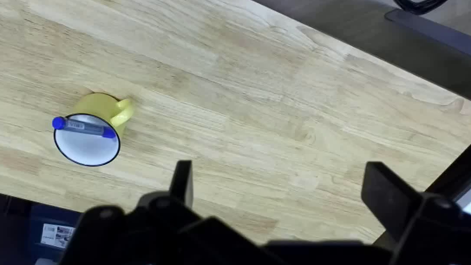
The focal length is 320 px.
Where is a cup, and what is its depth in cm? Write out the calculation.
Position in the image: (90, 149)
Endpoints: (78, 163), (103, 93)
Apparent size = √((103 − 78)² + (163 − 93)²) = 74 px
Real size ≈ 12.0 cm
Depth = focal length × real size / apparent size = 320 × 12.0 / 74 = 51.9 cm
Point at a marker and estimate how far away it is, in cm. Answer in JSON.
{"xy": [63, 123], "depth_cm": 43.7}
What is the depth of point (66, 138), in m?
0.476
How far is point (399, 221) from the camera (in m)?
0.129
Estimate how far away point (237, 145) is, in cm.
60.6
